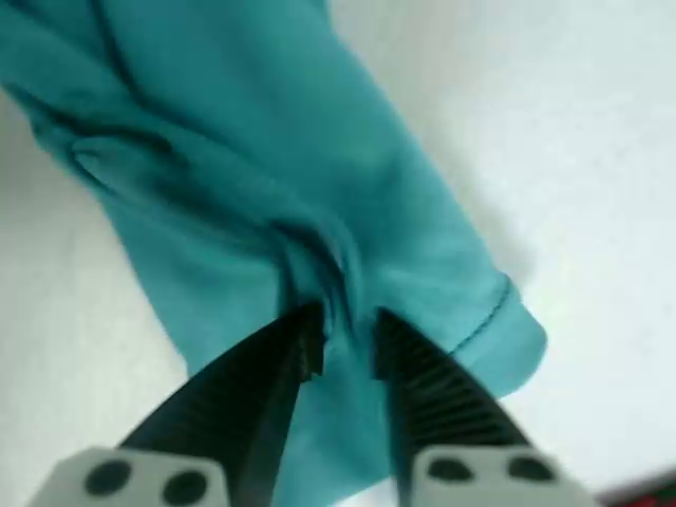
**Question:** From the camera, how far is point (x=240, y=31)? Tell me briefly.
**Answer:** Estimated at 12.3 cm.

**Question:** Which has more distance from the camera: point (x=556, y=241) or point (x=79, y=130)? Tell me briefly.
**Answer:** Point (x=556, y=241), it's more distant.

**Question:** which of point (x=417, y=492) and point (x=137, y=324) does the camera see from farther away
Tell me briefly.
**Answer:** The farther one is point (x=137, y=324).

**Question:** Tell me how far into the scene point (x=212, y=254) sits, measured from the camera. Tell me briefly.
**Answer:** 14.4 cm.

